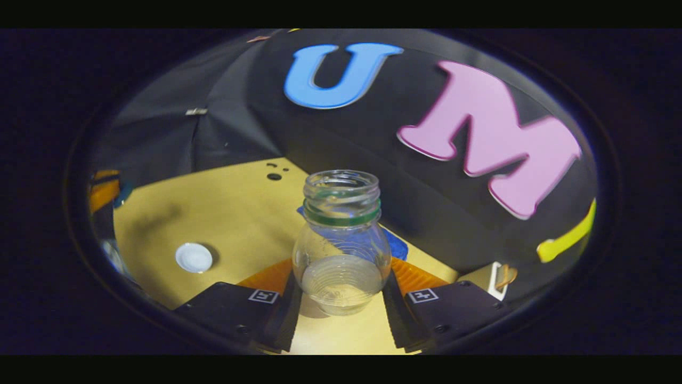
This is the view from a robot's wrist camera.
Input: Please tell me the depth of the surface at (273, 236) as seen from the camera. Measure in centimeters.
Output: 37.6 centimeters
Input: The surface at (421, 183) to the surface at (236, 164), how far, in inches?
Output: 24.1 inches
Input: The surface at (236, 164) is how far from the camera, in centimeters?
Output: 56.0 centimeters
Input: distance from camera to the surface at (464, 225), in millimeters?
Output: 339 millimeters
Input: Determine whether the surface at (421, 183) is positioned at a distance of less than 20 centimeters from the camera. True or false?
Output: false
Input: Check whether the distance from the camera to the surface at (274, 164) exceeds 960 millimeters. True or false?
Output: false
